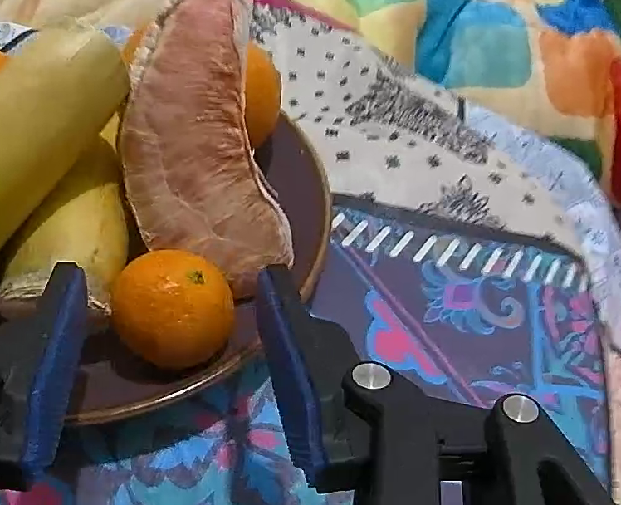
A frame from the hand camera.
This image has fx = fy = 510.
Please tell me the depth of the pink pomelo wedge at (199, 145) as seen from the camera. Use cm. Roughly is fine. -> 14 cm.
How far apart are point (311, 80) and the plate at (311, 203) in real space, point to point? Use cm. Roughly is fine. -> 18 cm.
Estimate how far from the lens the plate at (311, 203) is. Use cm. Roughly is fine. -> 19 cm.
Tell me which of point (601, 226) and the small tangerine at (174, 307) is more distant from the lens. -> Point (601, 226).
Which has the lower depth value, point (311, 80) or point (23, 409)? -> Point (23, 409).
Is point (353, 56) nearer the camera than point (569, 354) is? -> No.
Quick sanity check: point (113, 227) more than 30 cm out from the camera? -> No.
depth from camera for point (212, 133)
Use cm. Roughly is fine. -> 14 cm.
